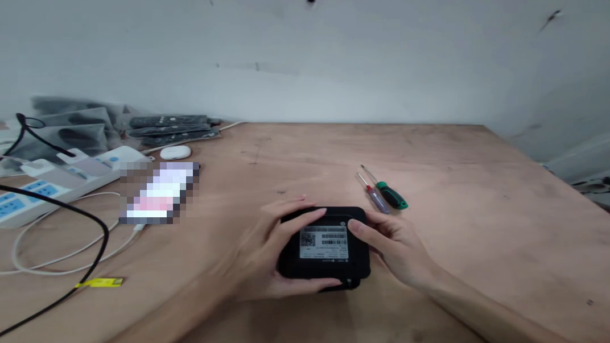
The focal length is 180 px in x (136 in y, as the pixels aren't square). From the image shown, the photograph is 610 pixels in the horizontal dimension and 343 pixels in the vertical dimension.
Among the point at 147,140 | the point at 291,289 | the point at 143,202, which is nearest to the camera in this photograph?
the point at 291,289

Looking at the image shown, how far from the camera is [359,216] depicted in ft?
0.732

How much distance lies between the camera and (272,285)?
195 millimetres

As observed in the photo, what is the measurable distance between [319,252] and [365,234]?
0.062 m

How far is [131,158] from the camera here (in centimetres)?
37.9

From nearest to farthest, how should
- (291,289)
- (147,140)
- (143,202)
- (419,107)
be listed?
(291,289) → (143,202) → (147,140) → (419,107)

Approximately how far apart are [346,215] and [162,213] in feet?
1.144

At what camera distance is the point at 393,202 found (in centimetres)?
33.9

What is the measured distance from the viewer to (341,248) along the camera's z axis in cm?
20.9

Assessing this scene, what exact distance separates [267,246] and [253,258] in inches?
0.91

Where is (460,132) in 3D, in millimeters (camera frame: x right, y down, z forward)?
(490, -164, 557)

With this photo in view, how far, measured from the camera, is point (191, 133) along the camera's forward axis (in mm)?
447

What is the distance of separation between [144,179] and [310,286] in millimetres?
354

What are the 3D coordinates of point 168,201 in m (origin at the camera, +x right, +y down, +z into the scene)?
(-0.268, 0.079, 0.356)

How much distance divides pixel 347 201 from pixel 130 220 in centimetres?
39.2

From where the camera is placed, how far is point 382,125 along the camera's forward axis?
1.826 ft

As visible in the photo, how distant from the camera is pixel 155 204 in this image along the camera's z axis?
340 mm

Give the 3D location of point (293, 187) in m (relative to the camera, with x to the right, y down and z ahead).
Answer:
(-0.023, 0.043, 0.370)

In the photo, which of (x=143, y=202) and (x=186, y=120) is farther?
(x=186, y=120)

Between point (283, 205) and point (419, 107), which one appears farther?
point (419, 107)

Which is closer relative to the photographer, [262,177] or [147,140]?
[262,177]

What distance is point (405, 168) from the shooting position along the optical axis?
1.377 feet

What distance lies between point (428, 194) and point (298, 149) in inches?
12.52
